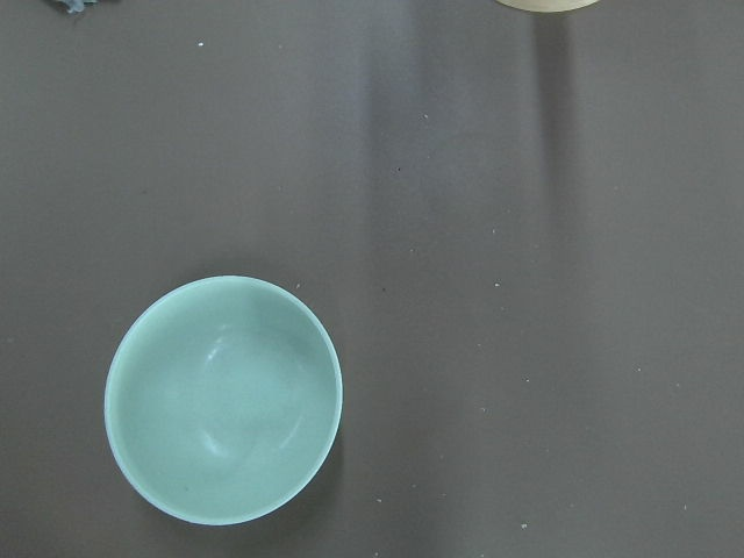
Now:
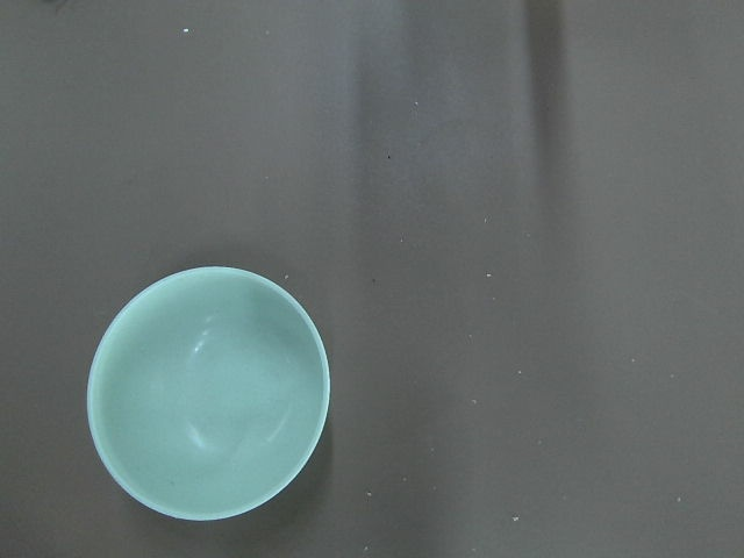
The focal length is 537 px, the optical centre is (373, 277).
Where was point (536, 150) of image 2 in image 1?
[544, 162]
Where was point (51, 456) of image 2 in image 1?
[67, 461]
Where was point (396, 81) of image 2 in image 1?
[406, 95]
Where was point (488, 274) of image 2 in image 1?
[497, 284]
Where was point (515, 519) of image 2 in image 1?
[524, 526]
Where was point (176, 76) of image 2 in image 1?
[190, 89]
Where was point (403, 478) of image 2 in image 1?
[413, 485]
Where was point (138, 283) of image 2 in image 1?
[153, 291]
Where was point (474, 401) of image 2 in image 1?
[483, 409]
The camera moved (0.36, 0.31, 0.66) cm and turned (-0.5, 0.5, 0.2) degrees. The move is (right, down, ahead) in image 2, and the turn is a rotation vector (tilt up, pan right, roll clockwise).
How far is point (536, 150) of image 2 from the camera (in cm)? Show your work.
Match in image 1: (544, 162)
Lens distortion: small
Corrected for the turn = (544, 162) rotated by (0.5, -0.5, -0.2) degrees = (539, 157)
Disparity in y = 157 - 150 = 7 px, too small to triangulate
Estimated depth ≈ 36.4 cm
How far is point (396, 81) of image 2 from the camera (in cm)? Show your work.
Match in image 1: (406, 95)
Lens distortion: small
Corrected for the turn = (406, 95) rotated by (0.5, -0.5, -0.2) degrees = (401, 90)
Disparity in y = 90 - 81 = 9 px, too small to triangulate
Estimated depth ≈ 38.1 cm
